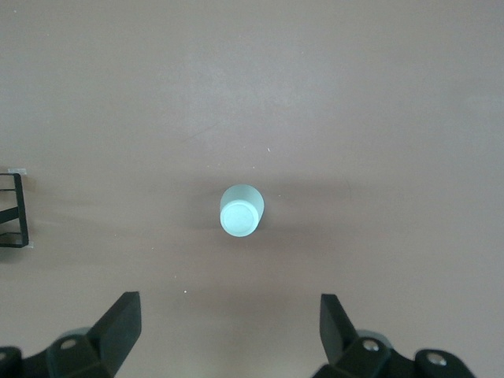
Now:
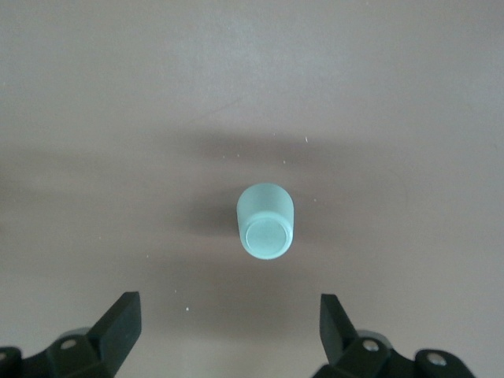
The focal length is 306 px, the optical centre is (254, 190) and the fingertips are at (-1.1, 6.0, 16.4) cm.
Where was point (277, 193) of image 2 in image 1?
[248, 189]
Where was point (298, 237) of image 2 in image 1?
[270, 224]
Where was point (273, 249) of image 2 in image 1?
[245, 227]
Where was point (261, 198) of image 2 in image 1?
[235, 192]
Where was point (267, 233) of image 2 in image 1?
[239, 216]
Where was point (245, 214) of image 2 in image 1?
[223, 204]
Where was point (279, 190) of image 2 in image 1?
[250, 187]
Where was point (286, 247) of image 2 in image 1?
[254, 226]
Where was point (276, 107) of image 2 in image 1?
[245, 127]
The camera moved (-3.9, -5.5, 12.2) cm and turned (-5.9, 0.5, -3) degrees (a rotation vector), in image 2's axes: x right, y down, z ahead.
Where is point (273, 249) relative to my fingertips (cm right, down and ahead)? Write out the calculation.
Match in image 1: (245, 227)
Lens distortion: small
Corrected for the turn = (245, 227) rotated by (5.9, -0.5, 3) degrees = (241, 195)
Shift in y = 195 - 249 = -54 px
Pixels from centre = 195 - 190 = 5 px
Depth = (focal length * move down - pixels from centre * move ahead) / shift = (306 * (-5.5) - 5 * 12.2) / (-54) = (-1683 - 61) / (-54) = -1744 / (-54) = 32.3 cm
Right of the camera = (x - centre x) * depth / focal length = (273 - 254) * 32.3 / 306 = 2.0 cm
Down from the camera = (y - centre y) * depth / focal length = (249 - 190) * 32.3 / 306 = 6.2 cm
Offset = (right, down, depth) - fingertips = (2.0, 6.2, 32.3) - (-1.1, 6.0, 16.4) = (3.1, 0.2, 15.9) cm
If I closed now, would that point be between the fingertips? no
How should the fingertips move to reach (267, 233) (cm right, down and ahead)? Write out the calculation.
Match in image 1: (239, 216)
Lens distortion: small
Corrected for the turn = (239, 216) rotated by (5.9, -0.5, 3) degrees = (236, 184)
Shift in y = 184 - 233 = -49 px
Pixels from centre = 184 - 190 = -6 px
Depth = (focal length * move down - pixels from centre * move ahead) / shift = (306 * (-5.5) - (-6) * 12.2) / (-49) = (-1683 - (-73.2)) / (-49) = -1609.8 / (-49) = 32.9 cm
Right of the camera = (x - centre x) * depth / focal length = (267 - 254) * 32.9 / 306 = 1.4 cm
Down from the camera = (y - centre y) * depth / focal length = (233 - 190) * 32.9 / 306 = 4.6 cm
Offset = (right, down, depth) - fingertips = (1.4, 4.6, 32.9) - (-1.1, 6.0, 16.4) = (2.5, -1.4, 16.5) cm
If I closed now, would that point be between the fingertips? no
